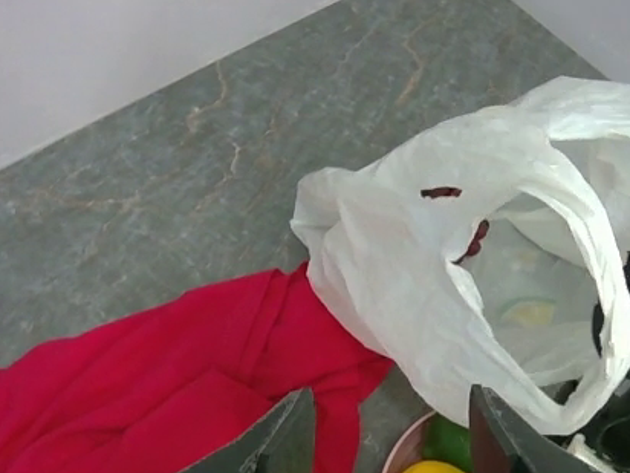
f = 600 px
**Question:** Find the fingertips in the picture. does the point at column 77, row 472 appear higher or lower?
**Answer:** Lower.

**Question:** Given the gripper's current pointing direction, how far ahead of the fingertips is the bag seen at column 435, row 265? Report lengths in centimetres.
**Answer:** 16.5 centimetres.

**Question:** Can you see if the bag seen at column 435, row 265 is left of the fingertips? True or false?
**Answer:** False.

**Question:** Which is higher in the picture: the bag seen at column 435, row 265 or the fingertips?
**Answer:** The bag seen at column 435, row 265.

